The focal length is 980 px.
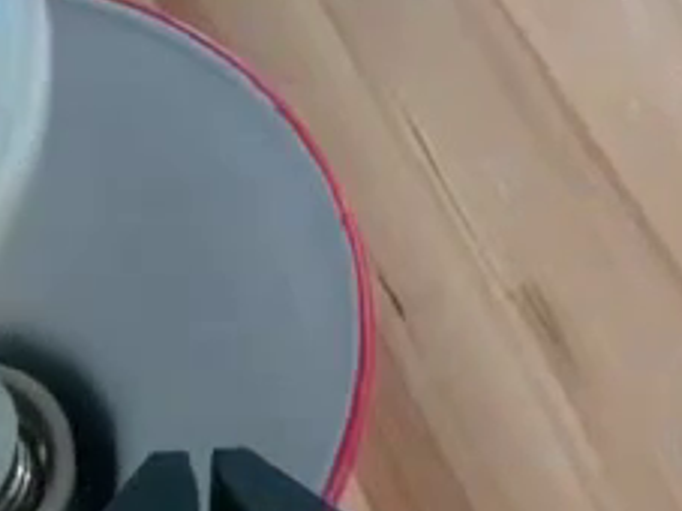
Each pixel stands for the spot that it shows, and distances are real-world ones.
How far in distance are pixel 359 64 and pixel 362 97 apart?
0.040ft

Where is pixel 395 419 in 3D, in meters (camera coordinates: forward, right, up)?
(0.244, 0.012, -0.040)

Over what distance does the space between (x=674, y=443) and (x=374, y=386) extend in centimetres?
6.8

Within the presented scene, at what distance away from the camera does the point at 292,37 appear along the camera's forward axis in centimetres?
30.5

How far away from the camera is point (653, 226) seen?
268mm

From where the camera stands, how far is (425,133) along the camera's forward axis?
0.936 feet

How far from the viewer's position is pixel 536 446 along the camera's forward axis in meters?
0.240

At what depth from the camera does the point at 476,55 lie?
29.8cm

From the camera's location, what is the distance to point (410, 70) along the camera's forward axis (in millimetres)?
296

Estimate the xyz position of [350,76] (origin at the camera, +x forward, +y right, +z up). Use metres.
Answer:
(0.296, 0.001, 0.052)

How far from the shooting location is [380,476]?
0.236 meters

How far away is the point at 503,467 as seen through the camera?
0.778 ft

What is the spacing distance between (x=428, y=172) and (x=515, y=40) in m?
0.051

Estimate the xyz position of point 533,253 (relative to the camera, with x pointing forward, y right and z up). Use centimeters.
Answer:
(26.5, 4.7, 0.0)

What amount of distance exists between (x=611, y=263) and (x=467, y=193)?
0.131 feet

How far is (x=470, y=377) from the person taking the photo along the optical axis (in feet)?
0.816
